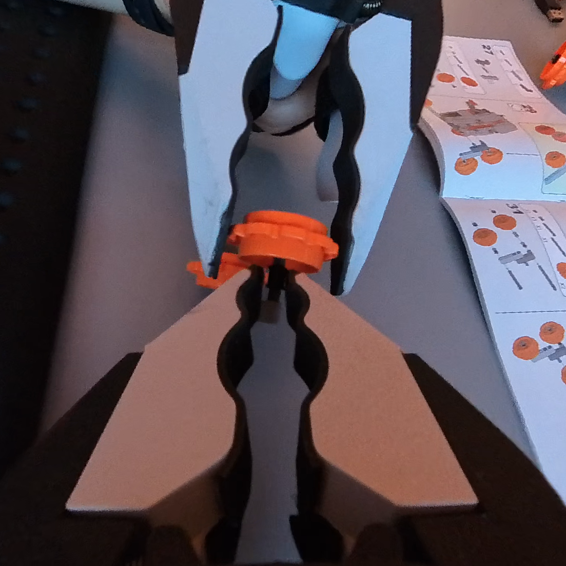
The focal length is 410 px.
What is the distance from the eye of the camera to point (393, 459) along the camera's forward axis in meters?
0.069

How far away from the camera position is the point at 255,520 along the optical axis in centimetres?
15.6

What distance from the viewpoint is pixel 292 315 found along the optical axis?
0.126 m

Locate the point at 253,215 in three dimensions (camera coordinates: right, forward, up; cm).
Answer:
(-1.0, 13.9, 2.2)

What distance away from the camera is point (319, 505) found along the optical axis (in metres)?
0.072

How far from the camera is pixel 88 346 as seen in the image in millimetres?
179

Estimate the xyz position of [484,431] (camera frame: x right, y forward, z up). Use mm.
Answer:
(37, 75, -28)

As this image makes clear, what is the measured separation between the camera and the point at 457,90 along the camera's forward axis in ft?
1.070

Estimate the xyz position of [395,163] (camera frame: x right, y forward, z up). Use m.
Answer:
(0.040, 0.151, 0.042)

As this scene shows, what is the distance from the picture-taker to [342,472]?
67 millimetres

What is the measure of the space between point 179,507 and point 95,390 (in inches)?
1.32

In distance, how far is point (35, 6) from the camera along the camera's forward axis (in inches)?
10.22

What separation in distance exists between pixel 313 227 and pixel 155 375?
0.073 metres

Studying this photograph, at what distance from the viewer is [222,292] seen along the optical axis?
0.117 metres

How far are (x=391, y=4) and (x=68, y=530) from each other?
0.182 m
